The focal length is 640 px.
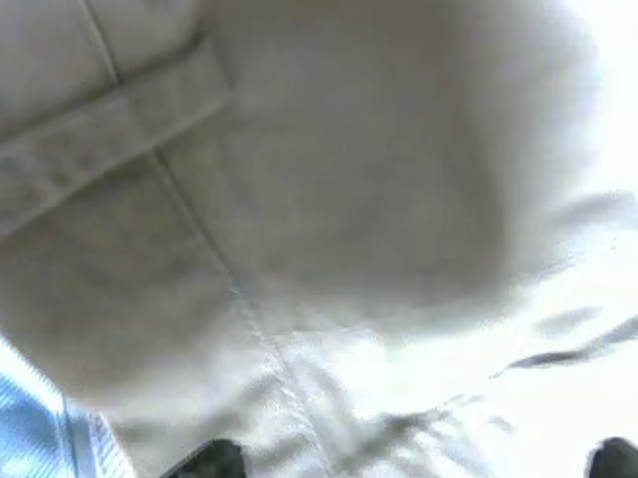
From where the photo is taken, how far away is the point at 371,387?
0.494 feet

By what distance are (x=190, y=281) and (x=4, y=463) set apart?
0.199 feet

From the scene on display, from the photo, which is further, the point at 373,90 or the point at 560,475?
the point at 560,475

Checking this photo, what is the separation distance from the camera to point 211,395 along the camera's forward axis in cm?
15.0

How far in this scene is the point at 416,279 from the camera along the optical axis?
14.6cm

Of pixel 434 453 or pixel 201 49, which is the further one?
pixel 434 453

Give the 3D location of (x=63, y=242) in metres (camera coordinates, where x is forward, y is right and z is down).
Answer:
(0.142, -0.052, 0.001)

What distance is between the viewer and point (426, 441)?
0.155 meters

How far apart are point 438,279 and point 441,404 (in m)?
0.032

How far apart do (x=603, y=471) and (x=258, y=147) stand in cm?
9.4

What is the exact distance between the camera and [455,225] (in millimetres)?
143

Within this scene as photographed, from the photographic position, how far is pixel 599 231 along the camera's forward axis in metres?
0.146

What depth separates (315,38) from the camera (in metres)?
0.136

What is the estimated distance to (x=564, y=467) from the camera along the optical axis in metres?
0.159

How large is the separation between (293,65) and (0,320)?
82 mm

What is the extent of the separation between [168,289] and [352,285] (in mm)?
40

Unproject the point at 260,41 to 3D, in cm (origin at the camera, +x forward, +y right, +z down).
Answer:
(13.6, -1.2, -4.1)

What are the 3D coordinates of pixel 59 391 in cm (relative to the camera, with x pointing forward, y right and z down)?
(14.8, -5.5, 3.3)

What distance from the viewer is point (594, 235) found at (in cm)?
14.6

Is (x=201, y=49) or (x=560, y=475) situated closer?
(x=201, y=49)
